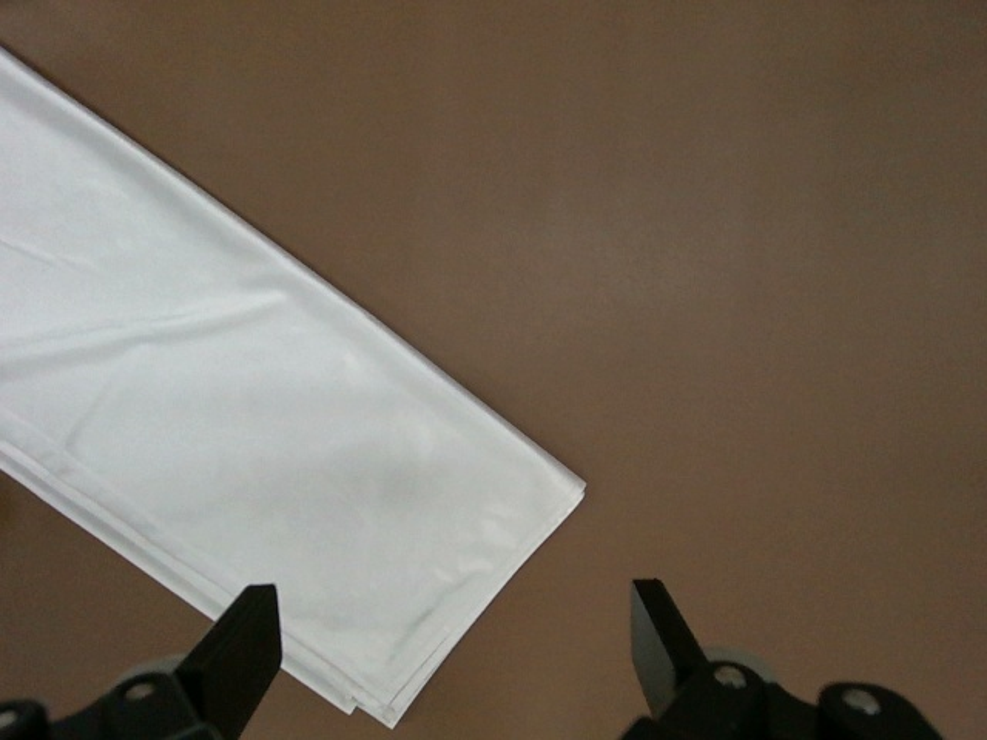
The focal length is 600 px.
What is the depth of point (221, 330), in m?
0.54
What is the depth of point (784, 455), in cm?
55.2
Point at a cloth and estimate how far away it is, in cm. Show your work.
Position in the image: (452, 605)
Endpoints: (99, 539), (299, 263)
Span in the image = √((299 − 99)² + (539 − 263)²) = 341 px
Physical span ≈ 32.0 cm
Depth = focal length × physical span / span in the image = 600 × 32.0 / 341 = 56.3 cm
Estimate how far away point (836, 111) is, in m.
0.52
